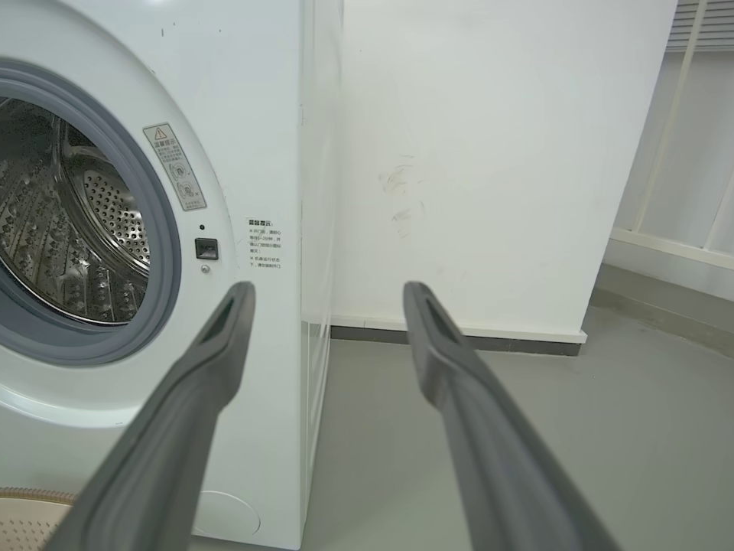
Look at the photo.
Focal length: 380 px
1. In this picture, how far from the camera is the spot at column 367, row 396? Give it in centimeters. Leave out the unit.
90.7
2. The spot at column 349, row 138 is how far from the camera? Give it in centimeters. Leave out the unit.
88.5
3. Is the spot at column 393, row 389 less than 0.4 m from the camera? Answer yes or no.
no
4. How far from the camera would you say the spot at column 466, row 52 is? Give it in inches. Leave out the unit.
32.7
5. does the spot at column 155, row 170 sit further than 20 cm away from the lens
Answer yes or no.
yes
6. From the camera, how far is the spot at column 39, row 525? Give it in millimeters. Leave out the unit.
443
